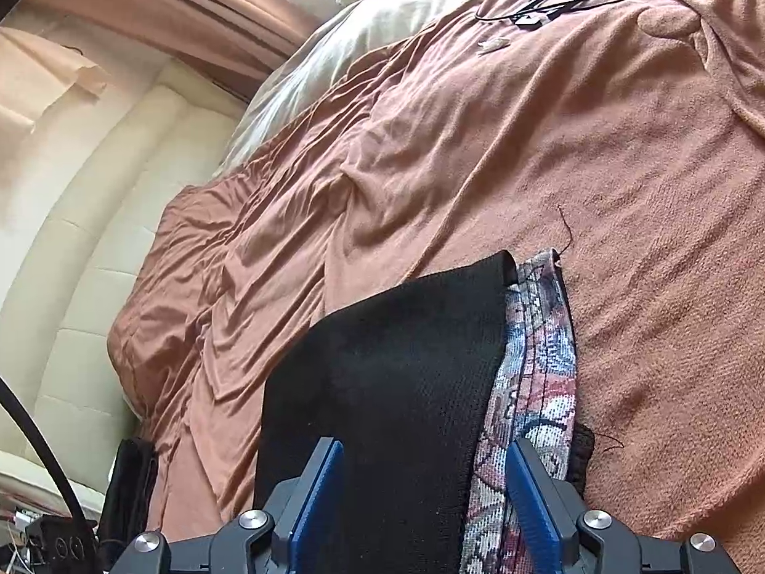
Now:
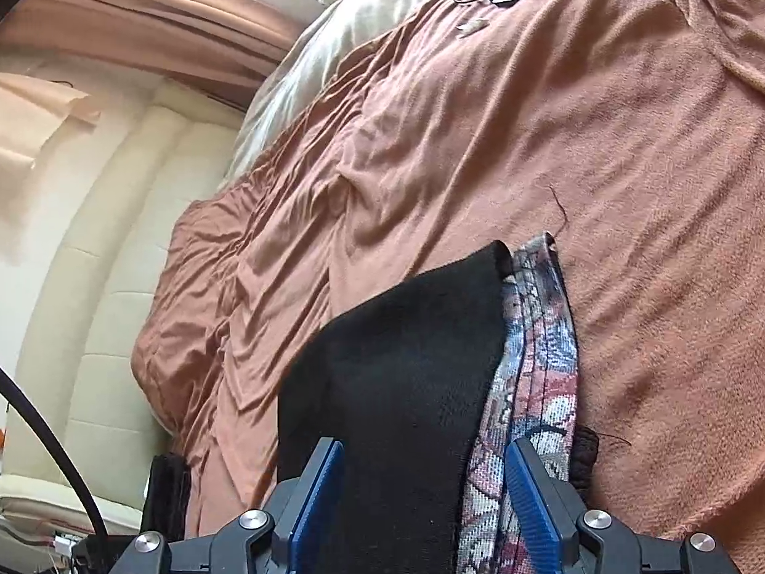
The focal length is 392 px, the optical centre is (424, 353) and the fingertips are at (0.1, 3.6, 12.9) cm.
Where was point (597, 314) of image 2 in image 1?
[598, 328]
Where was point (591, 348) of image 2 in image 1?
[590, 360]
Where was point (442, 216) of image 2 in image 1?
[448, 224]
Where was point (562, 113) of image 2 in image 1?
[574, 138]
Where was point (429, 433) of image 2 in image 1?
[431, 428]
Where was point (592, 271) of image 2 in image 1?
[595, 289]
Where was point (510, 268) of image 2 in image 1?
[515, 278]
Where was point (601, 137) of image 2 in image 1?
[611, 165]
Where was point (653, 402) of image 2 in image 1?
[647, 413]
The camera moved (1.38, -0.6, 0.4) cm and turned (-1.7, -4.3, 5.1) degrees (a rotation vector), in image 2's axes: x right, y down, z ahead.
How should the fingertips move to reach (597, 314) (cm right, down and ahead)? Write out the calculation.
In image 1: (598, 328)
Lens distortion: small
Corrected for the turn = (598, 328) rotated by (1.7, 4.3, -5.1) degrees = (631, 298)
Shift in x = 631 - 597 = 34 px
Pixels from centre = 631 - 424 = 207 px
Depth = (focal length × move right - pixels from centre × move ahead) / shift = (392 × 1.38 - 207 × 0.4) / 34 = (540.96 - 82.8) / 34 = 458.16 / 34 = 13.5 cm
Right of the camera ≈ 6.5 cm
Down from the camera ≈ -1.5 cm
Offset = (right, down, depth) - fingertips = (6.5, -1.5, 13.5) - (0.1, 3.6, 12.9) = (6.4, -5.1, 0.6) cm
If I closed now, would that point be between the fingertips? no
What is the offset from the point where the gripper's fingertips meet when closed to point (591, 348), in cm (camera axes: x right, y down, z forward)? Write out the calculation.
In image 1: (590, 360)
Lens distortion: small
Corrected for the turn = (590, 360) rotated by (1.7, 4.3, -5.1) degrees = (625, 332)
Shift in x = 625 - 591 = 34 px
Pixels from centre = 625 - 424 = 201 px
Depth = (focal length × move right - pixels from centre × move ahead) / shift = (392 × 1.38 - 201 × 0.4) / 34 = (540.96 - 80.4) / 34 = 460.56 / 34 = 13.5 cm
Right of the camera ≈ 6.2 cm
Down from the camera ≈ -0.2 cm
Offset = (right, down, depth) - fingertips = (6.2, -0.2, 13.5) - (0.1, 3.6, 12.9) = (6.1, -3.8, 0.6) cm
If I closed now, would that point be between the fingertips? no
